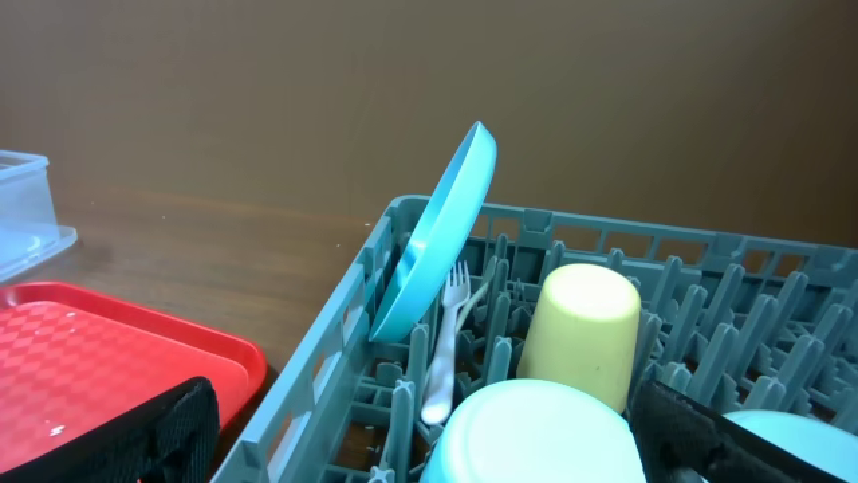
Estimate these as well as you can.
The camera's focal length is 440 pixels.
From the lens, the red tray near (97, 353) is about 355 mm away.
The red tray near (97, 353) lies to the gripper's left.
The gap between the jaw tips and the small yellow cup near (582, 334) is about 179 mm.
